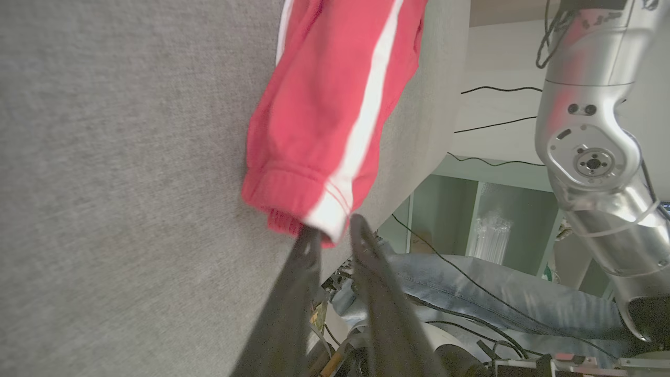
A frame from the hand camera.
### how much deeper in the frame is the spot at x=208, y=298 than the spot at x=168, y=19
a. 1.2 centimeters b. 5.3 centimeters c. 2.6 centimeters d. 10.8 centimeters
b. 5.3 centimeters

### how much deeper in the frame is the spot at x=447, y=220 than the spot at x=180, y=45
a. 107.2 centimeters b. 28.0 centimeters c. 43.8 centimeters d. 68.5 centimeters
a. 107.2 centimeters

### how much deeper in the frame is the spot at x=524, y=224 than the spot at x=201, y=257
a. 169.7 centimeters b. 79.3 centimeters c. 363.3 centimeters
b. 79.3 centimeters

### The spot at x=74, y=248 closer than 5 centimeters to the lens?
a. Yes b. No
b. No

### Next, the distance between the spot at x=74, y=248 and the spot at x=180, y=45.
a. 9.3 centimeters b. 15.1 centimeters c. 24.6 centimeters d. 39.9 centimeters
a. 9.3 centimeters

